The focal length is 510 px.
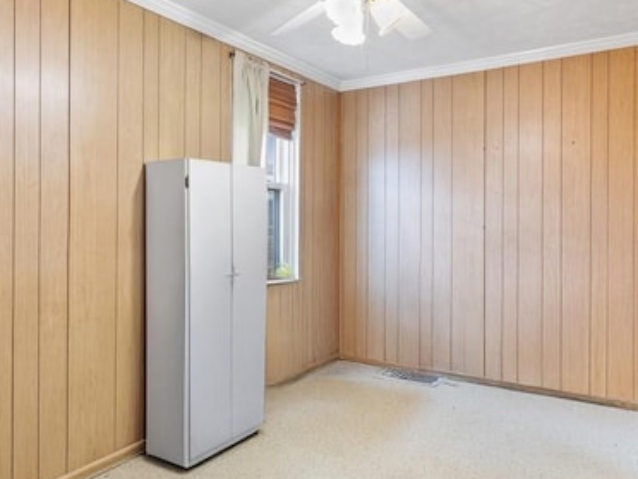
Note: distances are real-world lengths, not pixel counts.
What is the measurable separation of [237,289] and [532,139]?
2297 mm

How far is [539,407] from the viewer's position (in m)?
3.30

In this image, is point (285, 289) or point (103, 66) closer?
point (103, 66)

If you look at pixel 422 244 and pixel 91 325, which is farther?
pixel 422 244

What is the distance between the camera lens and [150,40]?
109 inches

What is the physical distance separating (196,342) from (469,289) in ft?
7.03

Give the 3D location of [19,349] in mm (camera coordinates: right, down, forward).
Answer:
(-1289, 473, 2273)

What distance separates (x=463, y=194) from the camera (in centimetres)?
381

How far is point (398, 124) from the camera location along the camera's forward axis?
4.09 m

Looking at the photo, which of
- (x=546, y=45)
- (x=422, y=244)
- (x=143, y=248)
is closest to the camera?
(x=143, y=248)

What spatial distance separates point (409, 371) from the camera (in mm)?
4055

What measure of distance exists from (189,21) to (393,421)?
267cm

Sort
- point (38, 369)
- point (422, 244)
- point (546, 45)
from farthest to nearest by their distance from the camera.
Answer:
point (422, 244), point (546, 45), point (38, 369)

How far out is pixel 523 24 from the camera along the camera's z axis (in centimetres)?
298

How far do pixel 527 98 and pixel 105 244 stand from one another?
2.90 meters

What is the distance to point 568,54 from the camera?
3341 mm

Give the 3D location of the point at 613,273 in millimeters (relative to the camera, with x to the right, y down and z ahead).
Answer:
(1950, 226, 3278)

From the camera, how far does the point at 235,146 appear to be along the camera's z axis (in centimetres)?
333

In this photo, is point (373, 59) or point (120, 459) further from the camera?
point (373, 59)

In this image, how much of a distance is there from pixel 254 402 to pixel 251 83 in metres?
2.02

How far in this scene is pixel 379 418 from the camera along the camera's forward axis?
318cm

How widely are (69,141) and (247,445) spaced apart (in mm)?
1810

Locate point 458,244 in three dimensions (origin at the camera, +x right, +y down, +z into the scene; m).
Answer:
(1.08, 0.04, 3.85)
